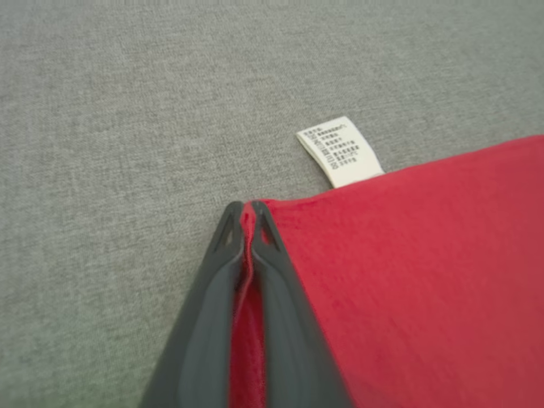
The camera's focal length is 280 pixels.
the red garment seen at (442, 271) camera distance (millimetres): 105
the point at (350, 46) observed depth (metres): 0.14
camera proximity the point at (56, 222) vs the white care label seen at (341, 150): point at (56, 222)
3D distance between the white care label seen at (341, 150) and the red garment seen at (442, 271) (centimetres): 6
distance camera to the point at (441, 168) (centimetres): 12
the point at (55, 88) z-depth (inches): 4
